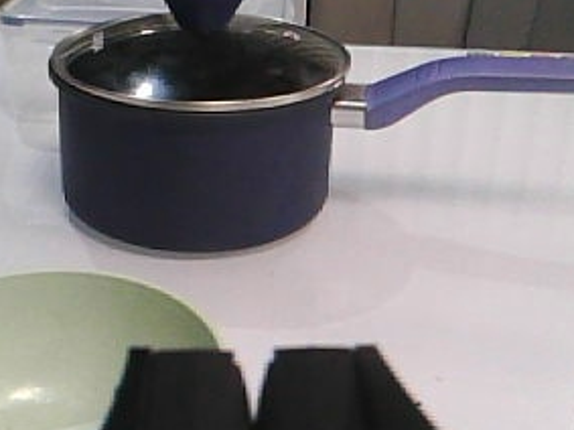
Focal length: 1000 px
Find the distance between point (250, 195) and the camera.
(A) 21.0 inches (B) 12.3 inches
(A) 21.0 inches

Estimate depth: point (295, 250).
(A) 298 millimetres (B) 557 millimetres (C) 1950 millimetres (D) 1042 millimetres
(B) 557 millimetres

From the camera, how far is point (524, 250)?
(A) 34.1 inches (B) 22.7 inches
(B) 22.7 inches

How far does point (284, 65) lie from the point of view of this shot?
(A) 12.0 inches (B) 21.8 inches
(B) 21.8 inches

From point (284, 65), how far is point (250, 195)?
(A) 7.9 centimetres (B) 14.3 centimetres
(A) 7.9 centimetres

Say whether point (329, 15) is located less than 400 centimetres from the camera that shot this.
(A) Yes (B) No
(A) Yes

